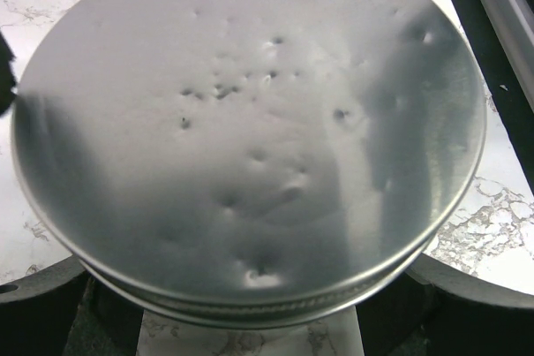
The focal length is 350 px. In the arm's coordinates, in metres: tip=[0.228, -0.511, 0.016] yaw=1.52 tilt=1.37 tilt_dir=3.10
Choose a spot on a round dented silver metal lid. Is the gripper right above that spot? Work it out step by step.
Round dented silver metal lid: pixel (244, 136)
Spot straight below the gripper: (252, 224)
Offset right in the image ≈ 0.002 m
Offset up in the image ≈ -0.019 m (measured in the arm's xy plane; from this camera angle, the point appears above the landing spot)
Image right, in the arm's axes = (cos(yaw), sin(yaw)) = (cos(1.52), sin(1.52)) = (0.051, 0.999)
Image up, in the arm's axes = (-sin(yaw), cos(yaw)) = (-0.999, 0.051)
Move = offset right * image right + offset up * image up = 0.002 * (0.051, 0.999) + (-0.019) * (-0.999, 0.051) = (0.019, 0.001) m
Target = tip + move = (0.228, -0.511) + (0.019, 0.001) = (0.247, -0.510) m
Distance to move = sqrt(0.019^2 + 0.001^2) = 0.019 m
Lined up (within 0.02 m)? 0.019 < 0.02, so yes
